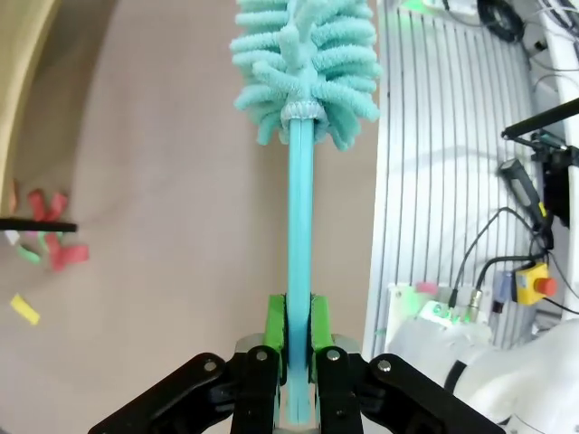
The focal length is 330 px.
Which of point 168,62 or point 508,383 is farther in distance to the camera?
point 168,62

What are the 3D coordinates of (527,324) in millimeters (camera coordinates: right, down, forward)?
(548, 237, 605)

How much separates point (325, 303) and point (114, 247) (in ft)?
1.091

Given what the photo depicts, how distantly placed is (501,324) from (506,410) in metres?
0.362

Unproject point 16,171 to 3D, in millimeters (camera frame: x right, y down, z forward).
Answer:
(-399, -74, 347)

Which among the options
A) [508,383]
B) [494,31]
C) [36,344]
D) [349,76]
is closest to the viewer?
[349,76]

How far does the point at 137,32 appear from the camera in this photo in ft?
1.235

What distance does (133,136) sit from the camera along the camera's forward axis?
374mm

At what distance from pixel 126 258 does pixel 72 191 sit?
4.64 inches

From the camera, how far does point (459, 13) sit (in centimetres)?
59.4

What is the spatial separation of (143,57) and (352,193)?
1.117 ft

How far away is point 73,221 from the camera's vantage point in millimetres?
359

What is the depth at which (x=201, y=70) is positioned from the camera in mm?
389

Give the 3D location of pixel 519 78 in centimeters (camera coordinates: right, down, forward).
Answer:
(57.4, -36.7, 63.5)

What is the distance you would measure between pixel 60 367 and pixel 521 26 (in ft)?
4.061

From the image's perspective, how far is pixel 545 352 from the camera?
0.847 feet

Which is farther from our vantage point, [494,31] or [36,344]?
[494,31]

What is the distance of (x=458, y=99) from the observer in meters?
0.601

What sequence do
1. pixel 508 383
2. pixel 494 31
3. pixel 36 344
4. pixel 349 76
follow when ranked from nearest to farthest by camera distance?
pixel 349 76 → pixel 508 383 → pixel 36 344 → pixel 494 31

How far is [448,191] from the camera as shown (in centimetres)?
58.7

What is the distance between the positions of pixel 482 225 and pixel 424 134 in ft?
0.727

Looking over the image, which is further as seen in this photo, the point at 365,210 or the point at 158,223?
the point at 365,210

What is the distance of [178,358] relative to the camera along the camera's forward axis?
373mm
